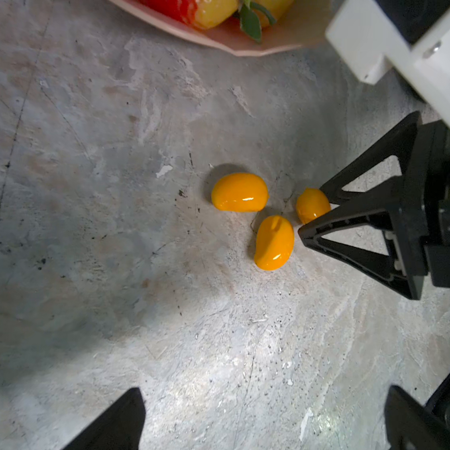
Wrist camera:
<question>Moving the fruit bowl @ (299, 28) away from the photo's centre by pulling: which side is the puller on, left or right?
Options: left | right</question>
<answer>right</answer>
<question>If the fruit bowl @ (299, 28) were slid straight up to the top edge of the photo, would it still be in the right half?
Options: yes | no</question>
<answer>yes</answer>
